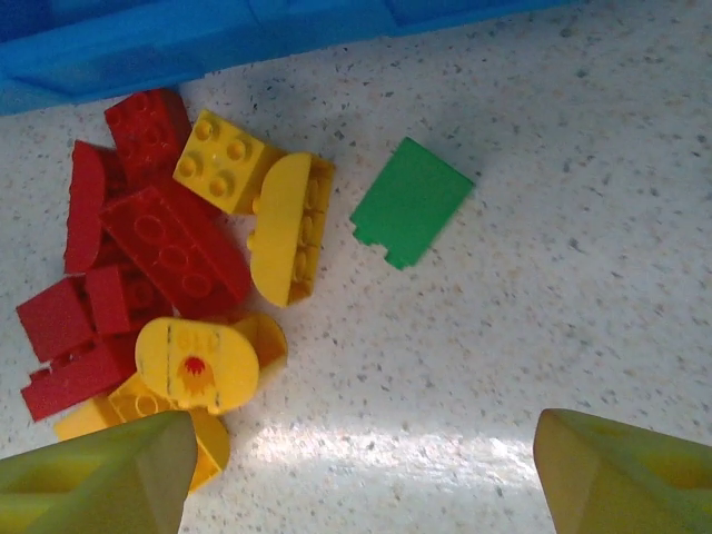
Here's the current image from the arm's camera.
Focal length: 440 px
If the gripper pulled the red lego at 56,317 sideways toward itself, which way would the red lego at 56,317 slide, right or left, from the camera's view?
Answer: right
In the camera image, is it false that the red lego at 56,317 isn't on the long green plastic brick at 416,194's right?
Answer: no
